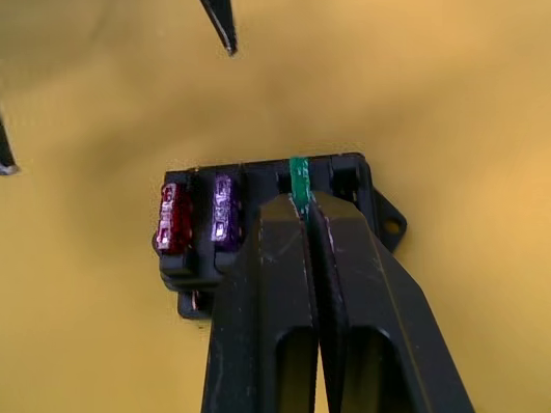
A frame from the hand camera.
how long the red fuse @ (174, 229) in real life 0.9 inches
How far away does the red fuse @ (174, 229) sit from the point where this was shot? 4.8 inches
